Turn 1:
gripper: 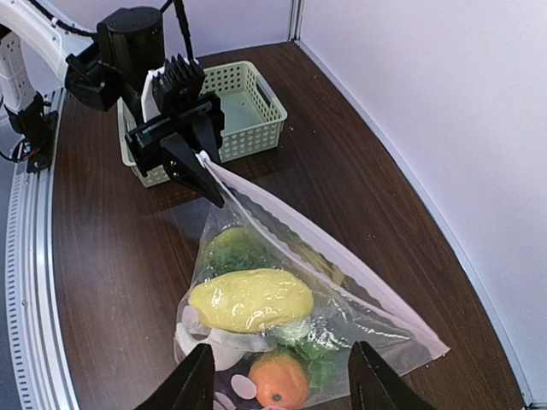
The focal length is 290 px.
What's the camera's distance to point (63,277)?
39.5 cm.
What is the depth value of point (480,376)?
35.8 cm.
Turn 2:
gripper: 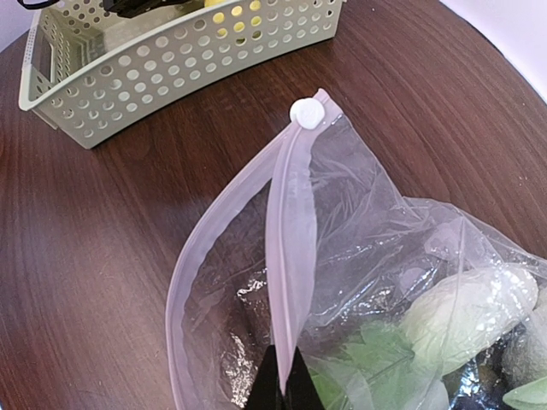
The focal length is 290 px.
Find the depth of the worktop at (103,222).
20.3 cm.
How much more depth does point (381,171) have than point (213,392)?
4.9 cm.
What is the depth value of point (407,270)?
18.3 cm.
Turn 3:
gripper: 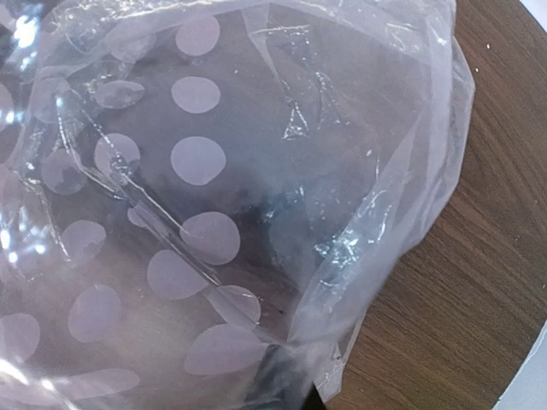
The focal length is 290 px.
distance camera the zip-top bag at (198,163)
15.0 cm.
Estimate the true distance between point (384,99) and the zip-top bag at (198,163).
11.7 cm.
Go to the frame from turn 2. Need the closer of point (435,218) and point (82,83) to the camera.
Point (82,83).
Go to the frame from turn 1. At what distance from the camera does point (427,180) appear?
54.5 cm.
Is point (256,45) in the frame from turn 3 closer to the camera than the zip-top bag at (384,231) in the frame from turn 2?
Yes.
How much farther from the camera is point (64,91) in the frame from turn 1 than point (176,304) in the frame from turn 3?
48.8 cm.
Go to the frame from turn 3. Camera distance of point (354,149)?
16.0 cm.
